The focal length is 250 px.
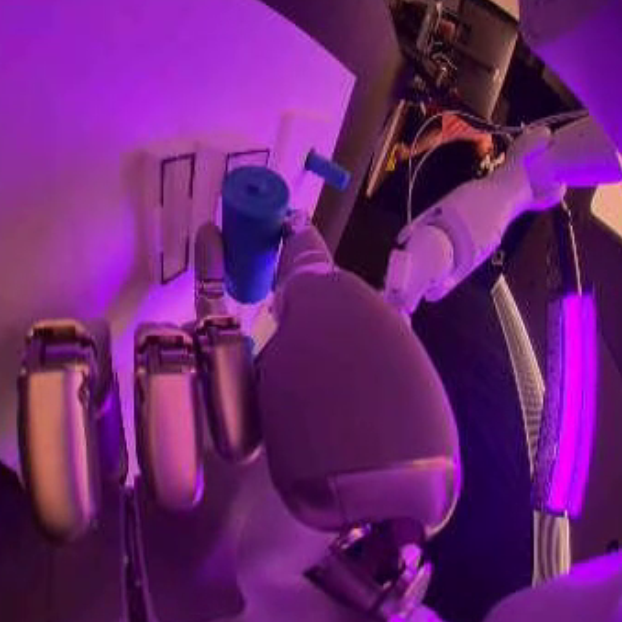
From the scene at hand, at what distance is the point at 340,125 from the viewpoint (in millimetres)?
278

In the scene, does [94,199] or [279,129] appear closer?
[94,199]

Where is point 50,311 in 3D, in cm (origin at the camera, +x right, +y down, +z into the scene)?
(-10.5, 0.1, 6.3)

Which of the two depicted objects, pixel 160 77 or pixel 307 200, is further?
pixel 307 200

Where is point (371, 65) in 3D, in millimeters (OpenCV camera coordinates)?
(103, -280, 287)

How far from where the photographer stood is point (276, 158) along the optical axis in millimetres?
175

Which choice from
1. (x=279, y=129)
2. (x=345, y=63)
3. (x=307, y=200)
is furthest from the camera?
(x=307, y=200)

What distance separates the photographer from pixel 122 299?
101 mm

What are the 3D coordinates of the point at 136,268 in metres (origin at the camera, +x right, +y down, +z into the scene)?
(-0.087, -0.017, 0.102)

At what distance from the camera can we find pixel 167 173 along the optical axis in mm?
83

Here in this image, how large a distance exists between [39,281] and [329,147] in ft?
0.962

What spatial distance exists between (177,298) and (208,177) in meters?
0.074

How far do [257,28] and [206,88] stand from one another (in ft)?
0.145

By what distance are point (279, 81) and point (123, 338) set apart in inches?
6.50

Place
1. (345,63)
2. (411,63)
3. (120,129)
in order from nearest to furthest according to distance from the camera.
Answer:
(120,129)
(345,63)
(411,63)

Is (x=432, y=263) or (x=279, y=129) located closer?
(x=279, y=129)

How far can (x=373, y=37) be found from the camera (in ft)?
0.816

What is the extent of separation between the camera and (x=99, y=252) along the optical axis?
7.8cm

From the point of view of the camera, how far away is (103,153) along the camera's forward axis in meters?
0.061

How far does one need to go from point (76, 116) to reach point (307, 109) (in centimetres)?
18.2

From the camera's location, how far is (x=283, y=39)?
0.382 ft

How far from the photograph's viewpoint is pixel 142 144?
75 millimetres
